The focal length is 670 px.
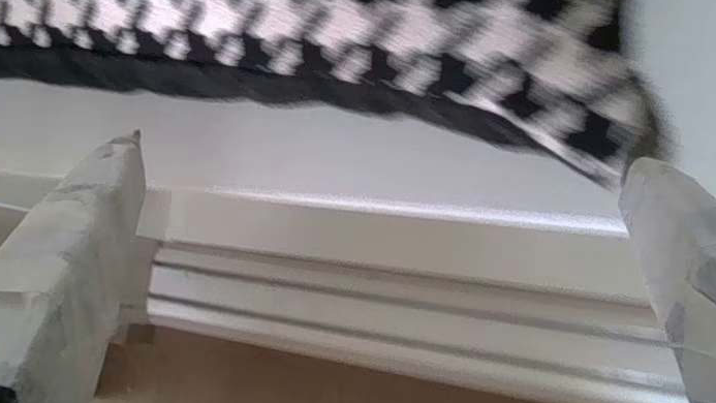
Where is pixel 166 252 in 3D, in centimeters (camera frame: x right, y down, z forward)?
(-23.2, 6.1, 77.9)

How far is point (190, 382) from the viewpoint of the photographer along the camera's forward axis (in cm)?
83.7

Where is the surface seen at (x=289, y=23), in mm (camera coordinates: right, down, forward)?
(-18, -46, 170)

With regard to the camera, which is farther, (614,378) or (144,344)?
(144,344)

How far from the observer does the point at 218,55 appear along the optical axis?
18.9 cm

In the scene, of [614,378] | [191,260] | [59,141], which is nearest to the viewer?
[59,141]

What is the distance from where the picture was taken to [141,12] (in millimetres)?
192

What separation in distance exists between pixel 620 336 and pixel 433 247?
18.7 centimetres

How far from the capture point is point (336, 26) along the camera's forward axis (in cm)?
16.3

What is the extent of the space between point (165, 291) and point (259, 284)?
128mm

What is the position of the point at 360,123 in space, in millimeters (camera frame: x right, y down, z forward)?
(-1, -28, 238)

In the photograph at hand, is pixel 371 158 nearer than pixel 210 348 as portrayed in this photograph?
Yes

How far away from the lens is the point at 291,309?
27.97 inches

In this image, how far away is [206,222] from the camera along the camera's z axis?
2.517 ft

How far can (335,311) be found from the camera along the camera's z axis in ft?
2.271

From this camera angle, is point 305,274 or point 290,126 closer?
point 290,126

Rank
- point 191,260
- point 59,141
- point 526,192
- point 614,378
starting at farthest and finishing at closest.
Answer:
point 191,260, point 614,378, point 59,141, point 526,192

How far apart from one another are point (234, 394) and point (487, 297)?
358 mm

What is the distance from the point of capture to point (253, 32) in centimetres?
17.8

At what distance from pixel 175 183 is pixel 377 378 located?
1.740 feet

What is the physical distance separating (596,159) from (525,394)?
0.517 metres

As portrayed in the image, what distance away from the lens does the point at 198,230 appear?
76.9 centimetres

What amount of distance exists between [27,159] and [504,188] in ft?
0.704
